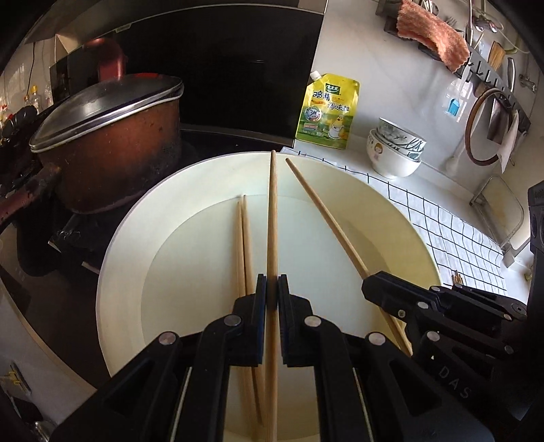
Question: Tell me the distance from the camera to the cream bowl at pixel column 408, row 231. Measure in millimeters. Leave out the unit.
Answer: 190

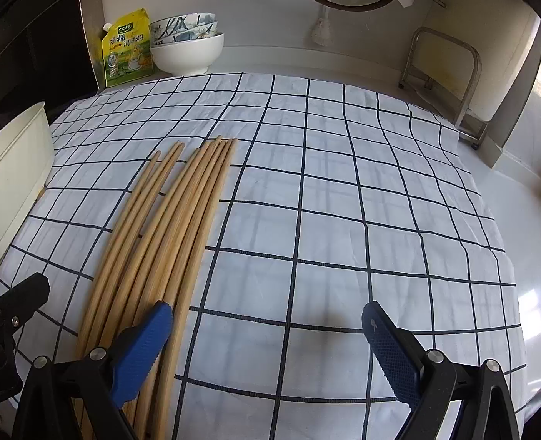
Question: Tell me the distance from the camera to pixel column 145, row 320. Measure in millimeters. Leave out the unit.
Answer: 82

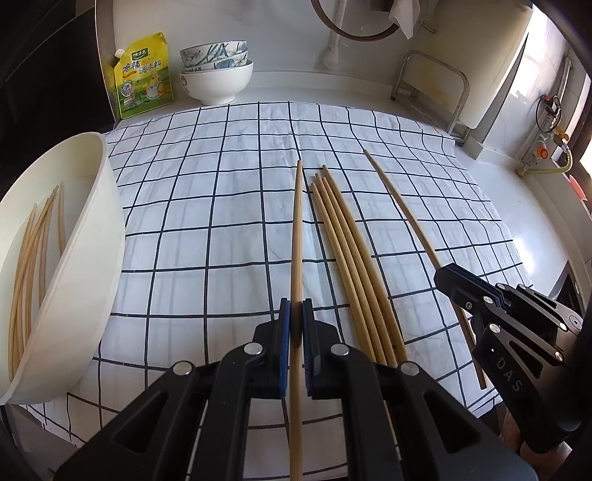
Question: Tell me the distance from the camera to the checked cloth at pixel column 222, row 185. Measure in millimeters. Leave out the unit.
Answer: 214

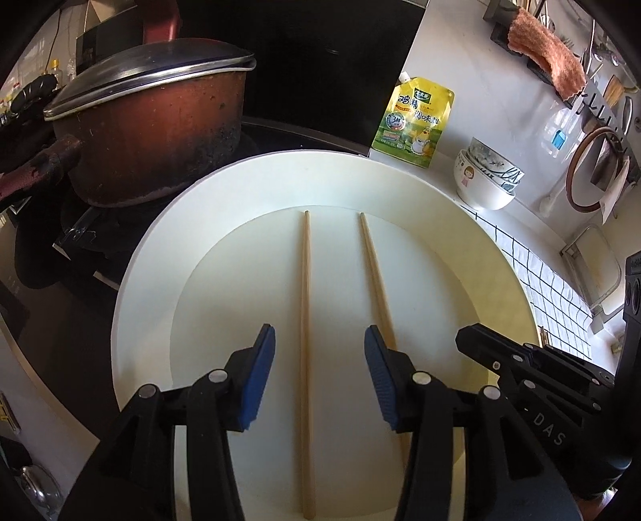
Question: Tell me the distance from the camera to the yellow seasoning pouch at pixel column 417, row 120. Measure in millimeters. Leave out the unit.
Answer: 373

